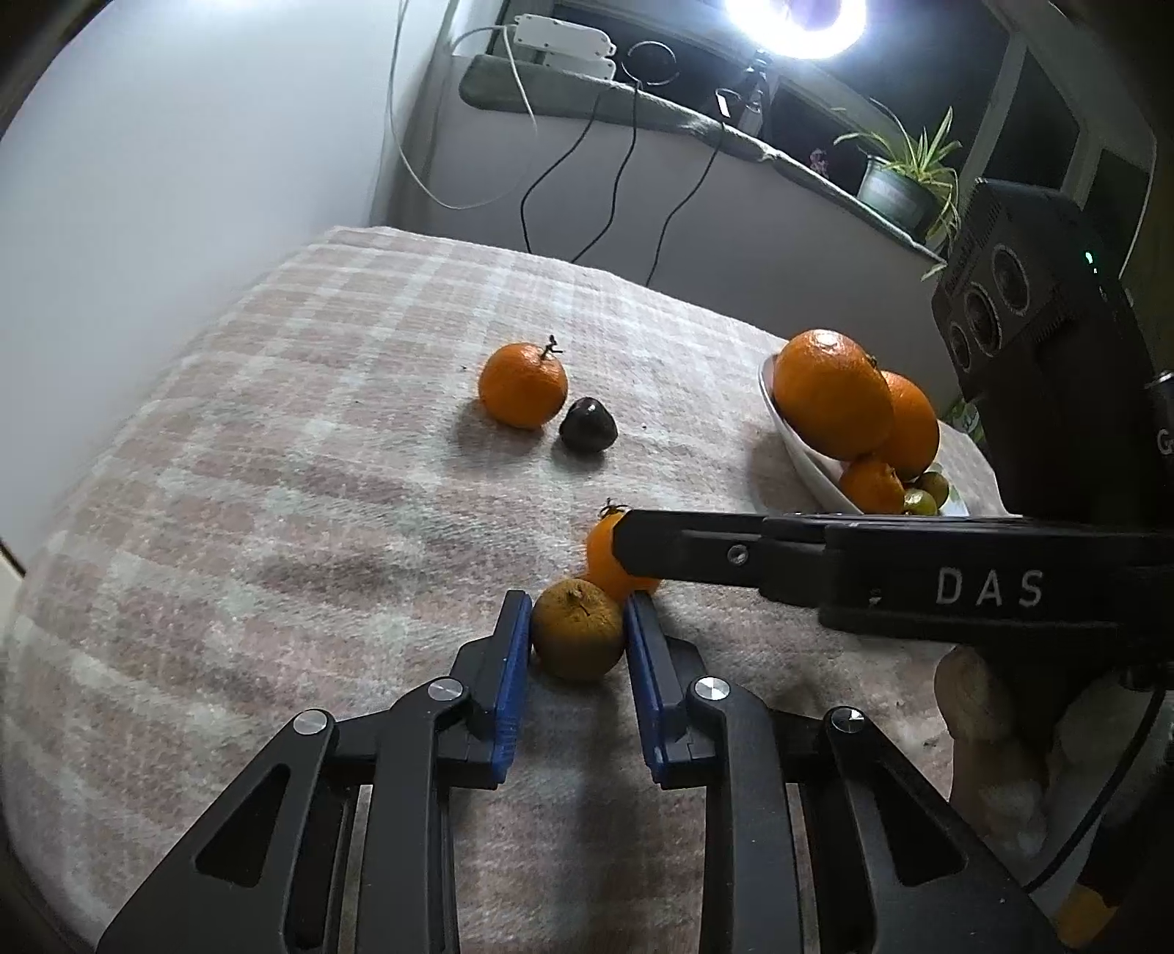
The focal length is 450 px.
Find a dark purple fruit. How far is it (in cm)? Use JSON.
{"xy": [587, 428], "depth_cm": 18.4}
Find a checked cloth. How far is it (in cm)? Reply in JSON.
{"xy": [293, 470], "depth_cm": 13.7}
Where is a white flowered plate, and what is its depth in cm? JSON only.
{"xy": [799, 456], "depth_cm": 19.0}
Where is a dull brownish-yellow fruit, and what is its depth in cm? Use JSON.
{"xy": [579, 629], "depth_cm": 10.8}
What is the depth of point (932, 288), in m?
0.577
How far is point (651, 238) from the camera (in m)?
0.555
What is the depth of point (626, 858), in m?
0.086
